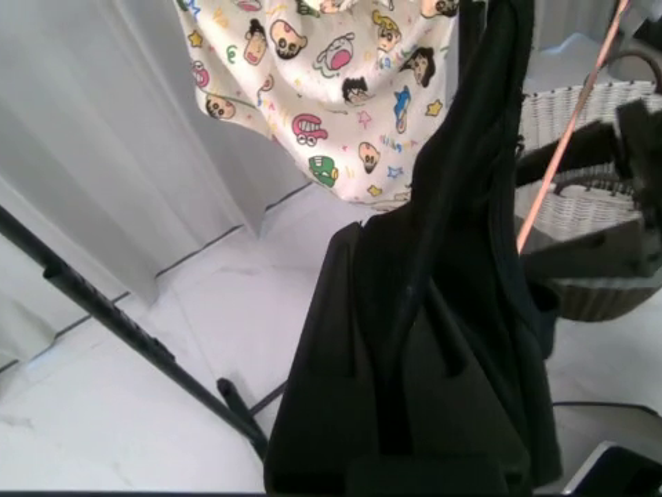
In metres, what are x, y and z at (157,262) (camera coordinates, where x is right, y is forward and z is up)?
(-0.570, 1.466, -0.049)

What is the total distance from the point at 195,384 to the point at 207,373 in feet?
1.58

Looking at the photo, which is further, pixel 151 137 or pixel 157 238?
pixel 157 238

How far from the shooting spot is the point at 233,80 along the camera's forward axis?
0.70 m

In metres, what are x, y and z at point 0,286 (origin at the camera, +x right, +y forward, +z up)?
(-0.920, 1.226, -0.106)

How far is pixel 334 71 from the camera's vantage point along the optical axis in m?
0.57

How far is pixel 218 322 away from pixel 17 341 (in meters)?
0.62

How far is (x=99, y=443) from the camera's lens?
117.2cm

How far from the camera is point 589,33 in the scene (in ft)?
6.07

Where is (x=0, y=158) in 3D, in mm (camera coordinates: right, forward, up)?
(-764, 1018, 209)

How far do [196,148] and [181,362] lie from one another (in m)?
0.63

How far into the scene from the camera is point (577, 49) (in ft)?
6.00

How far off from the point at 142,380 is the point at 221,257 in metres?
0.45

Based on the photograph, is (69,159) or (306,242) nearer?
(69,159)

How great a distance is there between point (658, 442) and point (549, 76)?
1.48 m

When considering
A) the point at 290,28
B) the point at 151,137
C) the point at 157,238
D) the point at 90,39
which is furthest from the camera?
the point at 157,238

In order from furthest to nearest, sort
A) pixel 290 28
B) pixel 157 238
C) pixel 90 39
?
pixel 157 238 → pixel 90 39 → pixel 290 28

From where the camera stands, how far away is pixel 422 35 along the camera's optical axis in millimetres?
476

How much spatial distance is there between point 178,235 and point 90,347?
435 mm

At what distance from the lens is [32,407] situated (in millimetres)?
1273

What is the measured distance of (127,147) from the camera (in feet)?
3.94

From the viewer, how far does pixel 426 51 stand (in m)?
0.49

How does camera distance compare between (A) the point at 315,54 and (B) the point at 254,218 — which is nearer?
(A) the point at 315,54
